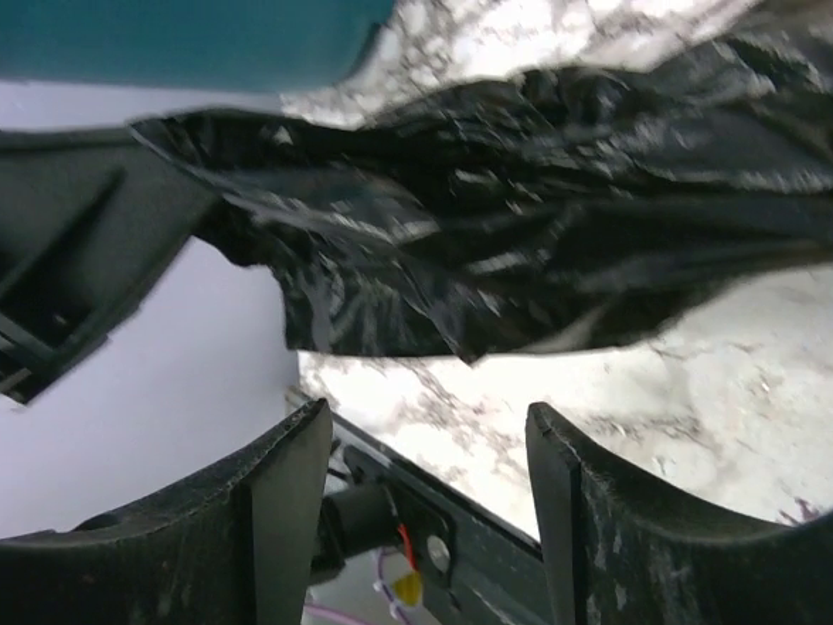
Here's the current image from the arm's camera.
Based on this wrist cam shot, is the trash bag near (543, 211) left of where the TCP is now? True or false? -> False
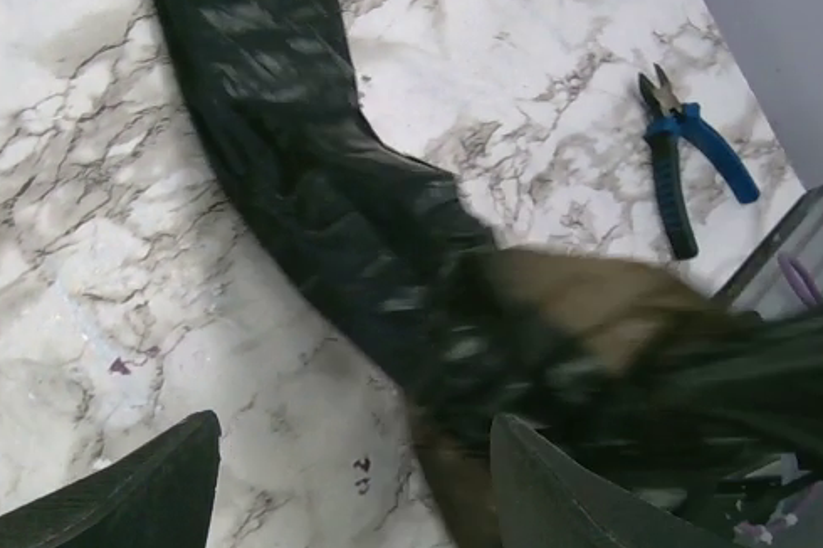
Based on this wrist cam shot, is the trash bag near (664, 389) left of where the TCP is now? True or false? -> False
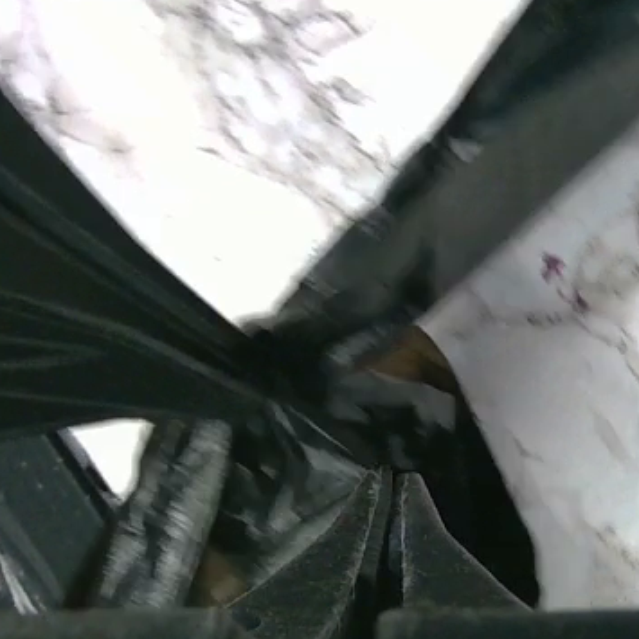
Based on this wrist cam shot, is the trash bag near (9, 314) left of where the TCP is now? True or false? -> True
